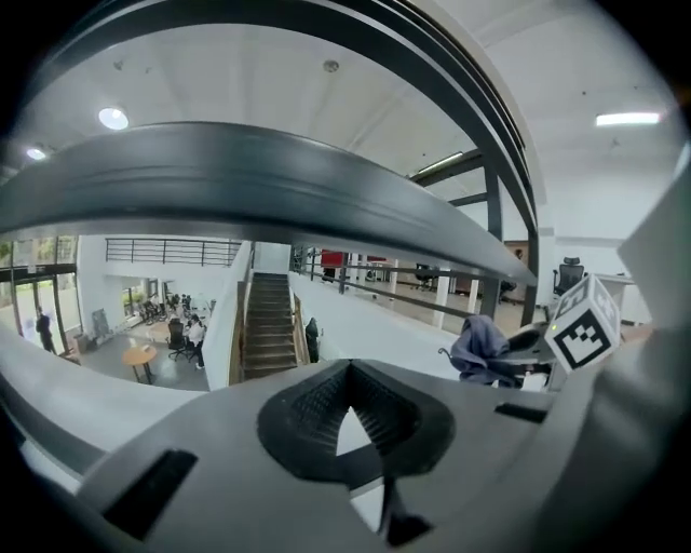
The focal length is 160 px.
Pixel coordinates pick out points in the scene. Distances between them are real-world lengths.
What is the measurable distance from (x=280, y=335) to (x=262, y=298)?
4.491ft

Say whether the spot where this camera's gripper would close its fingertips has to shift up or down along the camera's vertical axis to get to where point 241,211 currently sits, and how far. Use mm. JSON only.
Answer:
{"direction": "up", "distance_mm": 122}

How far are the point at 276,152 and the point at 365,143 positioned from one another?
4.505m

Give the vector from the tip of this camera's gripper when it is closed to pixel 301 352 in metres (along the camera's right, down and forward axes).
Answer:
(-1.061, 1.614, 3.248)

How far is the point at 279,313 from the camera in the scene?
14.354ft

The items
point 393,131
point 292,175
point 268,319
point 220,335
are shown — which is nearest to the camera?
point 292,175

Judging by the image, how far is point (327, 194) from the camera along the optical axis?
0.479ft

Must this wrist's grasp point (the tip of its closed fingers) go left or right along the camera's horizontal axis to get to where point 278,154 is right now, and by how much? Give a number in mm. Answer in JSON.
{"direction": "left", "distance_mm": 84}

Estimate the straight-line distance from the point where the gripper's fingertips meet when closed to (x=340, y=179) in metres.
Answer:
0.155

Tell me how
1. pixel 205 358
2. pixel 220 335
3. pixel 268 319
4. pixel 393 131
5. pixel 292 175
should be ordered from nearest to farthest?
pixel 292 175, pixel 205 358, pixel 220 335, pixel 393 131, pixel 268 319

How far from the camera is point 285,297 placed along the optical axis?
4.921 meters

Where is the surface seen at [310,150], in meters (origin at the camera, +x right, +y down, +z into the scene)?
(-0.041, -0.134, 0.144)

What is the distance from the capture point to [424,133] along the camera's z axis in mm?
2633

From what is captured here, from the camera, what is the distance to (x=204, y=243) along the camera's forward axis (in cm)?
457.8

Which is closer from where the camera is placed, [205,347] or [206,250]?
[205,347]

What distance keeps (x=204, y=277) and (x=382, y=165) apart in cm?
677.2

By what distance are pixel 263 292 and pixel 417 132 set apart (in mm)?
5869

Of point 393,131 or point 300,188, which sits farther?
point 393,131

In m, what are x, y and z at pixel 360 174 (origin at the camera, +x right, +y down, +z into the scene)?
(0.011, -0.103, 0.147)

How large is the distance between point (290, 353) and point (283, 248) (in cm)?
528.5

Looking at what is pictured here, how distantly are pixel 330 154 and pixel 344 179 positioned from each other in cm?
3.4

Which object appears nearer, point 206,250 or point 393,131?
point 393,131

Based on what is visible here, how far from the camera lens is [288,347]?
12.240 feet

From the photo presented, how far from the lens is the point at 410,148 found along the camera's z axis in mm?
3225

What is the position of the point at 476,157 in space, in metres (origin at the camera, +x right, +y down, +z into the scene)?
(0.598, -0.567, 0.542)

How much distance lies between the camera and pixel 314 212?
0.480ft

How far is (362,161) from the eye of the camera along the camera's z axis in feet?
0.481
